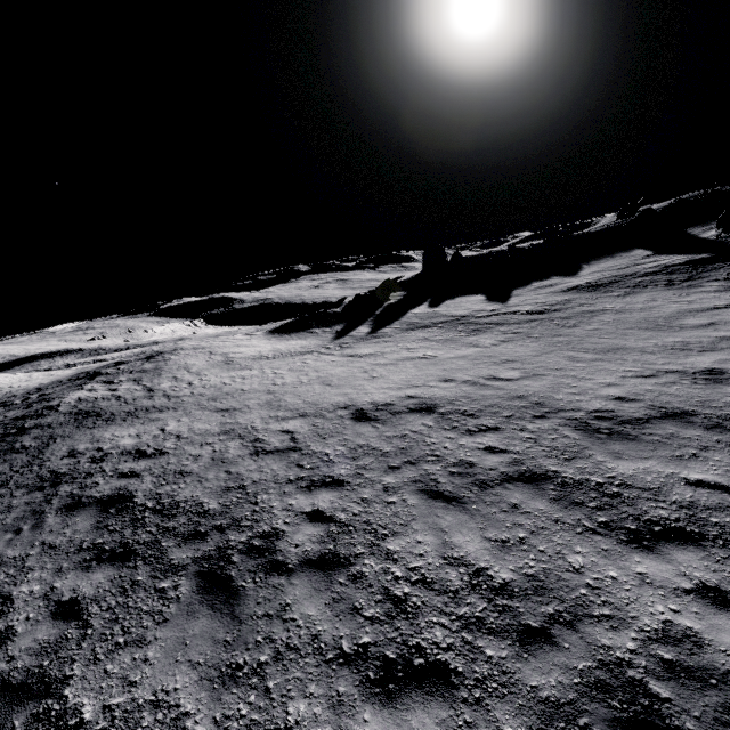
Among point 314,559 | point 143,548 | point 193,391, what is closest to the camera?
point 314,559

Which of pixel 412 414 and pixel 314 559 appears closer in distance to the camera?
pixel 314 559

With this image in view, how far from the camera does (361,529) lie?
21.4 ft

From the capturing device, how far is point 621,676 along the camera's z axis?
390cm

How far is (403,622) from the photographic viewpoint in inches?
190

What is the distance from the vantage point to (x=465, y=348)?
1717 cm

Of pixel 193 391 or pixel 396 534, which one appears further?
pixel 193 391

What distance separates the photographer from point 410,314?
1147 inches

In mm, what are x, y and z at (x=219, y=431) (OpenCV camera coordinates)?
(-4563, 2094, 11453)

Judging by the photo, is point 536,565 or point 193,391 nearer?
point 536,565

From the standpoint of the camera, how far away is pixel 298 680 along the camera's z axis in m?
4.37

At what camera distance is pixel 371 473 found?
8117mm

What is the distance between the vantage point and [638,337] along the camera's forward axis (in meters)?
14.1

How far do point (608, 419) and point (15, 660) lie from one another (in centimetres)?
1163

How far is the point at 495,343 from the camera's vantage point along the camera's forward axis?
1712 centimetres

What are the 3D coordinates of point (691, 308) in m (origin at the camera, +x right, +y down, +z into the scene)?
(14.34, -2.48, 16.02)

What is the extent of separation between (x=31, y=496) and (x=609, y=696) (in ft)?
40.0

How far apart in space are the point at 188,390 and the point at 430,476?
12501 millimetres

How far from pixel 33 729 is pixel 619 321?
68.0 ft

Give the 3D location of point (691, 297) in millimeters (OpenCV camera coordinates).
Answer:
(15780, -3277, 17625)

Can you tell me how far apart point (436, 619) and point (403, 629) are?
17.7 inches

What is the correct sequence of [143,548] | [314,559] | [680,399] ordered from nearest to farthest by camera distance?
[314,559]
[143,548]
[680,399]

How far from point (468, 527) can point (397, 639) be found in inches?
85.5
